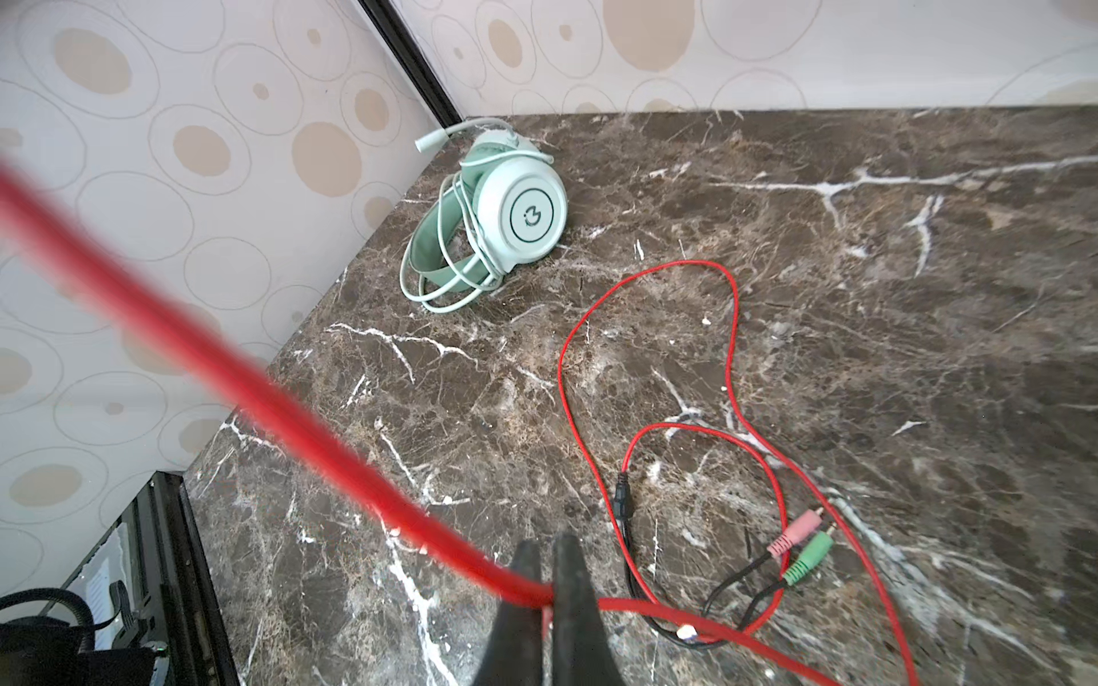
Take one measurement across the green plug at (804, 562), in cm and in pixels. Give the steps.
Actual size ≈ 4.1 cm
Opposite edges: (787, 584), (834, 529)
Size in pixels = √((834 − 787)² + (584 − 529)²) = 72 px
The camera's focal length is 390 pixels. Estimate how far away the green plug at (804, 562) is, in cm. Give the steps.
Depth = focal length × actual size ÷ size in pixels = 390 × 4.1 ÷ 72 = 22.2 cm
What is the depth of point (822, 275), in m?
0.29
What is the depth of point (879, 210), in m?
0.30
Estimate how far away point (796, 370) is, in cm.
27.0
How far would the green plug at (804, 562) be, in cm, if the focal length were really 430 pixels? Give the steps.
Depth = focal length × actual size ÷ size in pixels = 430 × 4.1 ÷ 72 = 24.5 cm
